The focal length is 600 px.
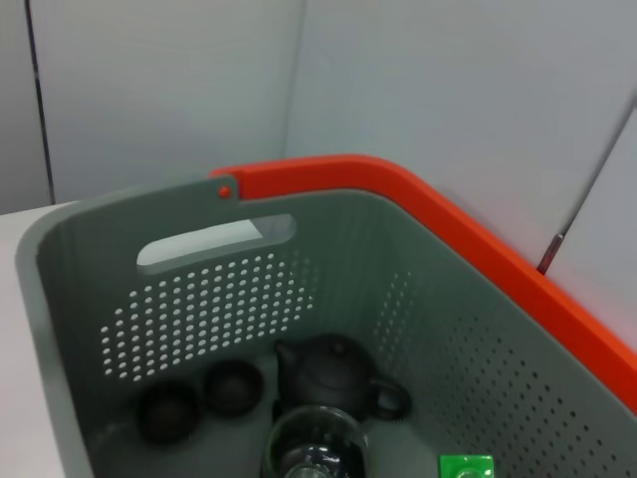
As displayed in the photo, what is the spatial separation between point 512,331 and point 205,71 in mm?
498

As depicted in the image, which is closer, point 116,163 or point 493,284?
point 493,284

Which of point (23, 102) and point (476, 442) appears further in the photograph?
point (23, 102)

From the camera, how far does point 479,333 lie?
405 millimetres

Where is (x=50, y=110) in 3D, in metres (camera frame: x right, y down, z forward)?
(-0.303, -0.147, 0.672)

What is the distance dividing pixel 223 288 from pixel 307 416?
0.113 m

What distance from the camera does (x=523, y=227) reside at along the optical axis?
452 millimetres

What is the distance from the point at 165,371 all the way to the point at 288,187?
17.1 cm

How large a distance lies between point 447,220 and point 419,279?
5.3 cm

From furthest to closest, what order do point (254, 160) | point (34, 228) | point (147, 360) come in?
point (254, 160) > point (147, 360) > point (34, 228)

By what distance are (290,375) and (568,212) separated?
0.235 metres

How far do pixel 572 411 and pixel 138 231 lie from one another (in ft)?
0.917

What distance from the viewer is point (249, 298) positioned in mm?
464

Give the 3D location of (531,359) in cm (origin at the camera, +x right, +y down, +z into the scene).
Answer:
(12.7, 7.2, 37.2)

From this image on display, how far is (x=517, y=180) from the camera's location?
0.451 meters

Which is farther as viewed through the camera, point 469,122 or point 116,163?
point 116,163

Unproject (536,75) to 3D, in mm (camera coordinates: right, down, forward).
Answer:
(147, -116, 421)

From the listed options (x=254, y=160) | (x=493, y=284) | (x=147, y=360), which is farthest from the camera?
(x=254, y=160)

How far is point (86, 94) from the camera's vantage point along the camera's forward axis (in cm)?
67.8

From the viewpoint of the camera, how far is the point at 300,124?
77.1 centimetres

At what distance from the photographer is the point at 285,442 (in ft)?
1.455

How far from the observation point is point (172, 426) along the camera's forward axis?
44.4cm

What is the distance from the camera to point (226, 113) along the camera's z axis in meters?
0.762
